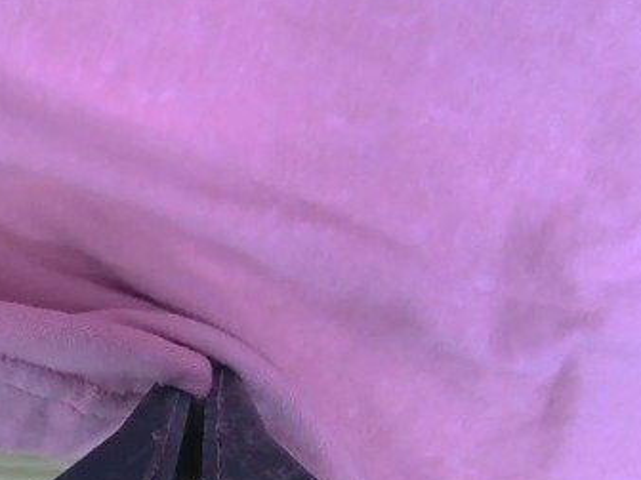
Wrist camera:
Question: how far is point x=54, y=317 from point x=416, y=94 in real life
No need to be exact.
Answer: 8 cm.

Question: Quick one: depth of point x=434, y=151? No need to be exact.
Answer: 15 cm.

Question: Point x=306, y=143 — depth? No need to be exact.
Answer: 14 cm.

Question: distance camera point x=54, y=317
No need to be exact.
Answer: 14 cm.

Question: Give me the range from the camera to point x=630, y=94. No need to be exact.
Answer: 15 cm.

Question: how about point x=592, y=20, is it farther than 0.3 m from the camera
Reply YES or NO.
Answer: NO.

